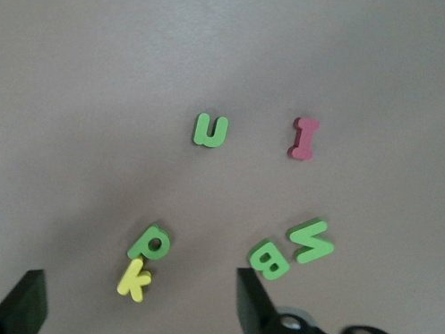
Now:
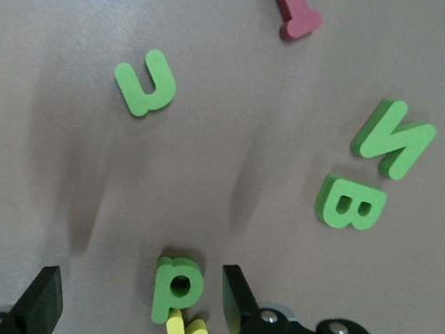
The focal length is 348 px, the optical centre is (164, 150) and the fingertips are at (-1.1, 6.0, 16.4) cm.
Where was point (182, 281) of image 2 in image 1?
[155, 244]
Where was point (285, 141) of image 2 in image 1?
[256, 206]
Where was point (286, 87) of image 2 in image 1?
[274, 178]
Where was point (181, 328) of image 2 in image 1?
[138, 268]
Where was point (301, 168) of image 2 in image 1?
[255, 225]
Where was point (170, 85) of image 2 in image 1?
[221, 138]
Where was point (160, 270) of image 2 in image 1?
[150, 228]
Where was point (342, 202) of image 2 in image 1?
[264, 256]
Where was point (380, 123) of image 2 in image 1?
[308, 227]
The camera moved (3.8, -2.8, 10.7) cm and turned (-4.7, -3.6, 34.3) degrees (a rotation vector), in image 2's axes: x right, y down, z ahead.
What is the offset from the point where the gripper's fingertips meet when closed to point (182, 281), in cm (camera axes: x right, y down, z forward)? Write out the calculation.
Match in image 1: (155, 244)
Lens distortion: small
Without the rotation = (155, 244) rotated by (4.7, 3.6, -34.3) degrees = (221, 199)
Parallax in y = 199 − 281 = -82 px
Pixels from centre = 199 − 150 = 49 px
Depth = (focal length × move down − pixels from centre × move ahead) / parallax = (348 × (-2.8) − 49 × 10.7) / (-82) = (-974.4 − 524.3) / (-82) = -1498.7 / (-82) = 18.3 cm
Right of the camera = (x − centre x) × depth / focal length = (182 − 164) × 18.3 / 348 = 0.9 cm
Down from the camera = (y − centre y) × depth / focal length = (281 − 150) × 18.3 / 348 = 6.9 cm
Offset = (right, down, depth) − fingertips = (0.9, 6.9, 18.3) − (-1.1, 6.0, 16.4) = (2.0, 0.9, 1.9) cm
If I closed now, would that point be between the fingertips? no
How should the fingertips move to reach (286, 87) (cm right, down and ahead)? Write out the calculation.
Match in image 1: (274, 178)
Lens distortion: small
Without the rotation = (274, 178) rotated by (4.7, 3.6, -34.3) degrees = (286, 76)
Parallax in y = 76 − 87 = -11 px
Pixels from centre = 76 − 150 = -74 px
Depth = (focal length × move down − pixels from centre × move ahead) / parallax = (348 × (-2.8) − (-74) × 10.7) / (-11) = (-974.4 − (-791.8)) / (-11) = -182.6 / (-11) = 16.6 cm
Right of the camera = (x − centre x) × depth / focal length = (286 − 164) × 16.6 / 348 = 5.8 cm
Down from the camera = (y − centre y) × depth / focal length = (87 − 150) × 16.6 / 348 = -3.0 cm
Offset = (right, down, depth) − fingertips = (5.8, -3.0, 16.6) − (-1.1, 6.0, 16.4) = (6.9, -9.0, 0.2) cm
If I closed now, would that point be between the fingertips? no
